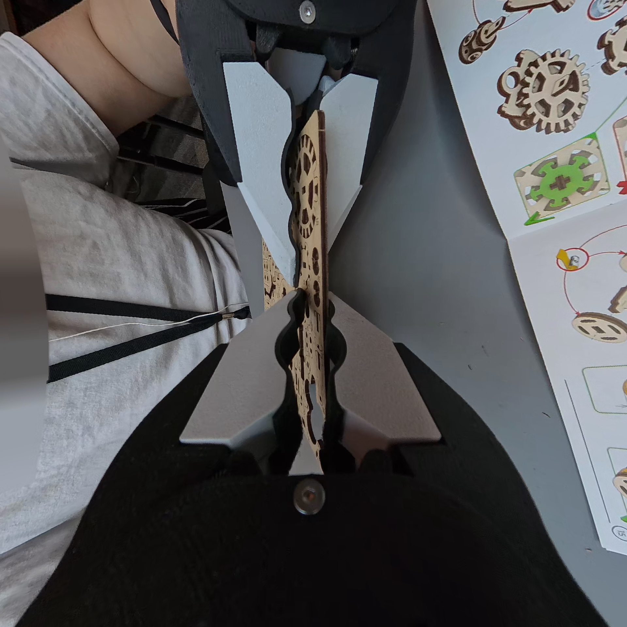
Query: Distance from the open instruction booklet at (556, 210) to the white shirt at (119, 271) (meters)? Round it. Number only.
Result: 0.35
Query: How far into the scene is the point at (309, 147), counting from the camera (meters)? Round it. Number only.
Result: 0.11
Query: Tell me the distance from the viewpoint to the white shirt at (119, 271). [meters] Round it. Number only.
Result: 0.28
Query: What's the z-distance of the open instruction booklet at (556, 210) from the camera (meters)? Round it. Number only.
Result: 0.11
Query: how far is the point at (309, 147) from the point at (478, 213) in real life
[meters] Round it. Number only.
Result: 0.09
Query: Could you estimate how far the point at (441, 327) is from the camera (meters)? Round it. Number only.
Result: 0.16
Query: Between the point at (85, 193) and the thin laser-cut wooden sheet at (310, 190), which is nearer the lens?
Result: thin laser-cut wooden sheet at (310, 190)
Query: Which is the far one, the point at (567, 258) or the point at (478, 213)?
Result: point at (478, 213)
